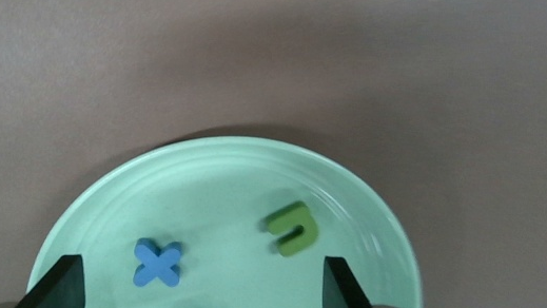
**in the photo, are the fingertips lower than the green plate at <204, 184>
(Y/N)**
Y.

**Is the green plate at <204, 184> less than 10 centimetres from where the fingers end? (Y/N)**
Y.

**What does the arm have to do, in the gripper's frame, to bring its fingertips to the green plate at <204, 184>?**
0.2 centimetres to the left; 2.7 centimetres up; 5.2 centimetres forward.

